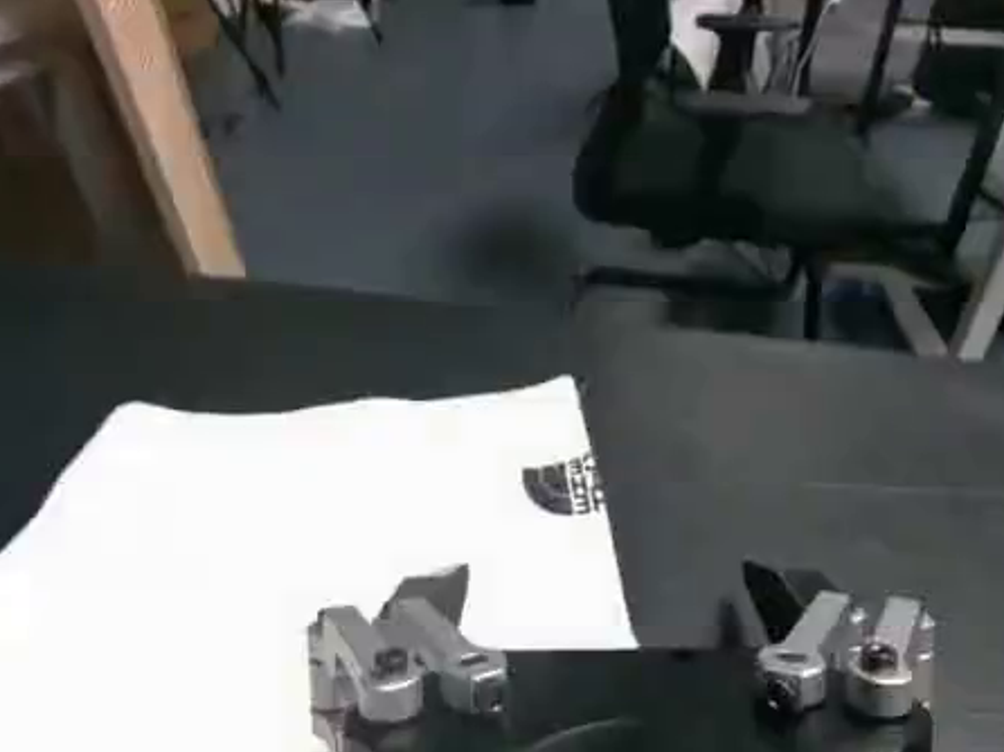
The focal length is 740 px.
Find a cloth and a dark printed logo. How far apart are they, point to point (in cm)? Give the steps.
Cloth: pixel (106, 667), depth ≈ 20.5 cm
Dark printed logo: pixel (561, 485), depth ≈ 26.3 cm
Difference across the image ≈ 13.6 cm
Depth difference = 26.3 − 20.5 = 5.8 cm
Distance = √(difference across the image² + depth difference²) = √(13.6² + 5.8²) = 14.8 cm
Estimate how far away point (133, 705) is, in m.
0.197
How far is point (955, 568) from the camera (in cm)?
24.0
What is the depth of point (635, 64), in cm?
125.3
